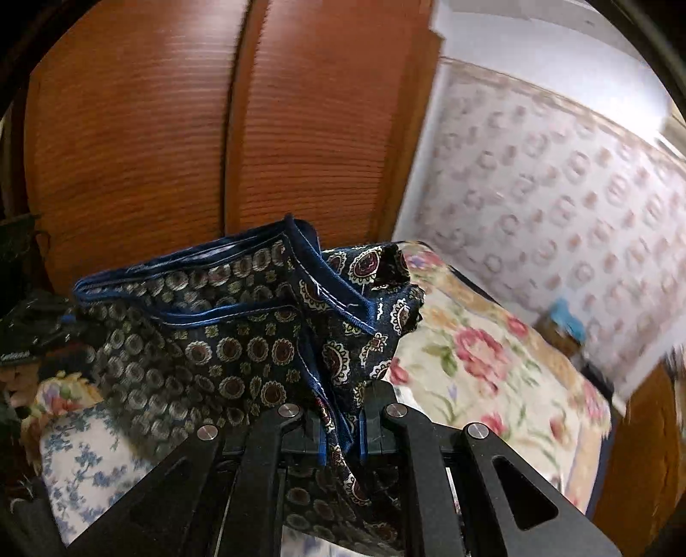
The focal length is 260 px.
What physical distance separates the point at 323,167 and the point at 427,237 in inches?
55.85

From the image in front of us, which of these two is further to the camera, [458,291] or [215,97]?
[458,291]

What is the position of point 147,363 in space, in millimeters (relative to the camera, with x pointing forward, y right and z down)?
(180, -166, 59)

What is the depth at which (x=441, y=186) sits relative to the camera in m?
1.848

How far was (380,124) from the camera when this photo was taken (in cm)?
92.1

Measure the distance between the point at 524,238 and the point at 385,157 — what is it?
115.1cm

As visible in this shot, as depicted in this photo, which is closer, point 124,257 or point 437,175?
point 124,257

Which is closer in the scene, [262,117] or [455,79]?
[262,117]

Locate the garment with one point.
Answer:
(239, 343)

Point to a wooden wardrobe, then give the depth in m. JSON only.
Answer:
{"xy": [171, 129], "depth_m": 0.524}

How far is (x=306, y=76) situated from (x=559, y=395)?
58.09 inches

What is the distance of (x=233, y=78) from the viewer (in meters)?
0.528

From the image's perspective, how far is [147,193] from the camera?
58.7 centimetres

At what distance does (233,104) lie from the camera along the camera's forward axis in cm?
56.7

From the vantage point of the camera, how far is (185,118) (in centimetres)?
53.3

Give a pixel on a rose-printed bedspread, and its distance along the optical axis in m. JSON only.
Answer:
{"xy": [480, 364], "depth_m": 0.823}

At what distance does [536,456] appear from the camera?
1.741 ft

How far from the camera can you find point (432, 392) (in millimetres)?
690

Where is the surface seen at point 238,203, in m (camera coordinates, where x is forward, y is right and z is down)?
(0.777, -0.325, -0.291)

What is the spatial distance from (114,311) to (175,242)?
689mm
